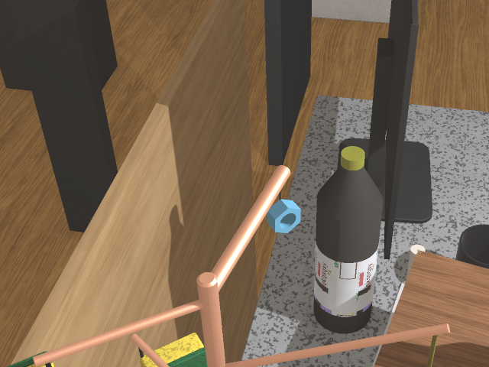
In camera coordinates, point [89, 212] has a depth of 2410 mm.
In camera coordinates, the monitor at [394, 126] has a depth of 1037 mm.
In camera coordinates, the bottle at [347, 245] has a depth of 1000 mm.
